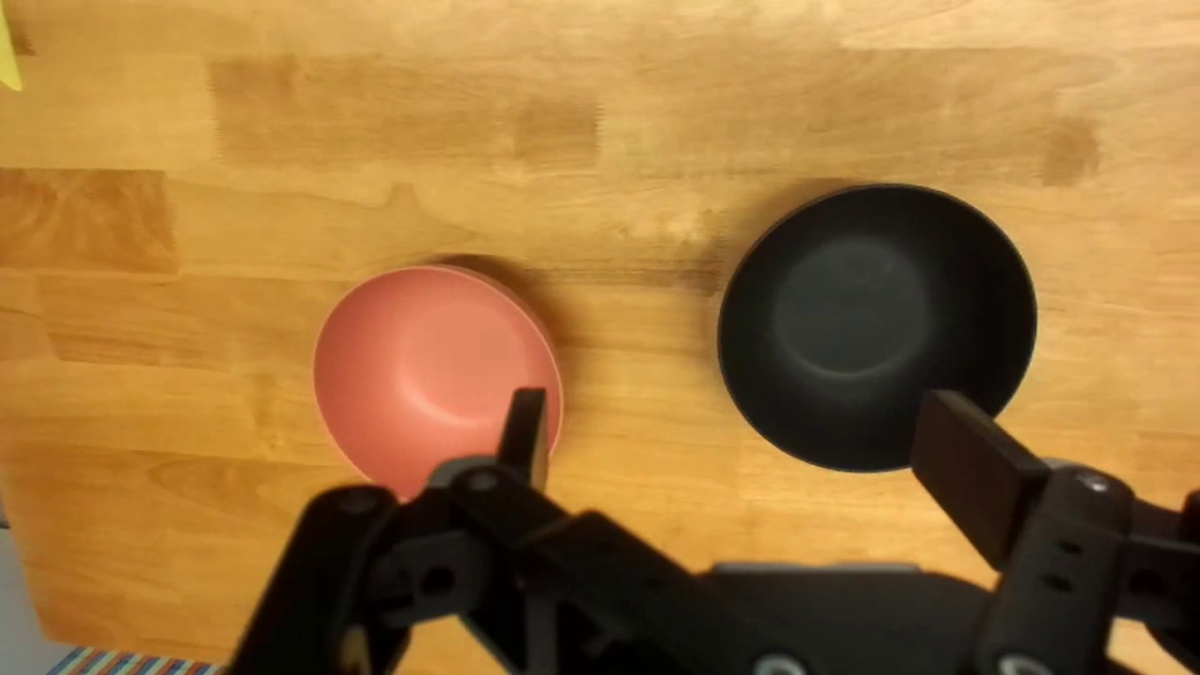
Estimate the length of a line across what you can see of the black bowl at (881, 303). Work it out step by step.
Physical size ≈ 17.7 cm
Edge pixels: (735, 403), (1013, 246)
Size in the image = sqrt((1013 - 735)^2 + (403 - 246)^2) = 319 px
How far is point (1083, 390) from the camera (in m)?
0.446
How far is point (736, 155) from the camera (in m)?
0.435
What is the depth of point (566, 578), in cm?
8.7
